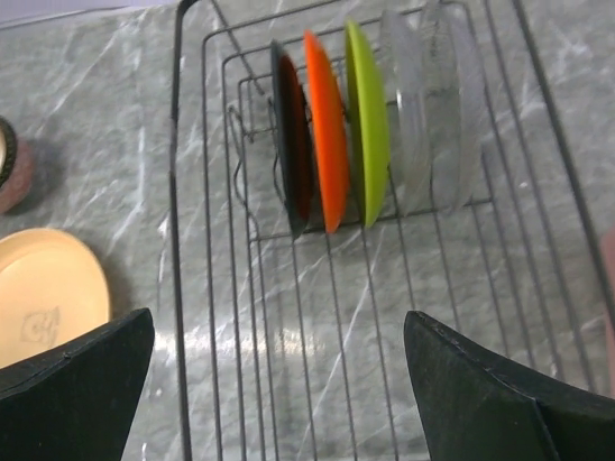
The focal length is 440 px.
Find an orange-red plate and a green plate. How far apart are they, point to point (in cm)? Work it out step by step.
Orange-red plate: pixel (326, 101), depth ≈ 27.3 cm
Green plate: pixel (366, 90), depth ≈ 26.5 cm
Offset in the image plane ≈ 2.4 cm
Depth offset = 27.3 - 26.5 = 0.8 cm
Total distance = √(offset in the image plane² + depth offset²) = √(2.4² + 0.8²) = 2.5 cm
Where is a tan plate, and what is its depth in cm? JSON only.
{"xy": [31, 294], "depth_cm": 45.4}
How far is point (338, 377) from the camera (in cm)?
36.8
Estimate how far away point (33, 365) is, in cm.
9.5
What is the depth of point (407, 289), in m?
0.373
